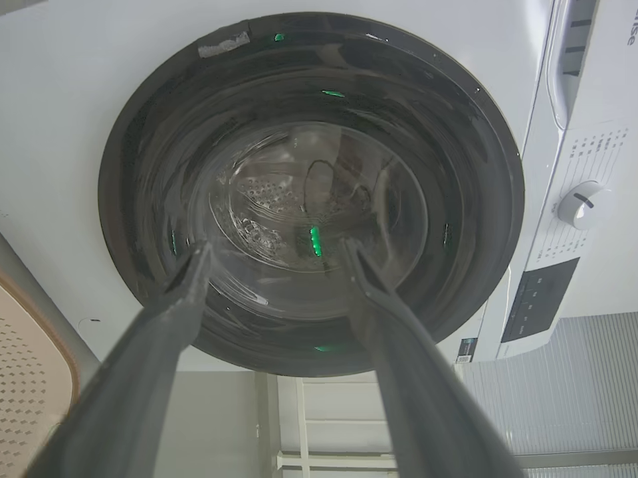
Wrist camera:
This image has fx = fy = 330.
[request] Is it the case that point [606, 181] is closer to the camera than point [619, 29]?
[reply] no
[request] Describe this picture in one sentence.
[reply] A gripper's two grey fingers reach toward the closed round door of a white front-loading washing machine, which appears turned on its side in the view.
[request] What distance separates point [342, 102] from the camera? Measure in meters. No need to be exact.
[reply] 0.33 m
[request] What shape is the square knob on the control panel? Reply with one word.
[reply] Round
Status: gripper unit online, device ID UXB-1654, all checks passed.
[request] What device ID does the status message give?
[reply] The device ID is UXB-1654.
[request] what depth is the dial at pixel [583, 204] at
Measure in meters. No need to be exact.
[reply] 0.43 m
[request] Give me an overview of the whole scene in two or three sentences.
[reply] A white front-loading machine fills most of the view, with its dark-rimmed glass door in the middle and its controls along the right side. Two blurry gripper fingers come up from the bottom, and a beige, perforated object is at the lower left. Pale rails and a ribbed, translucent surface can be seen toward the bottom and lower right.
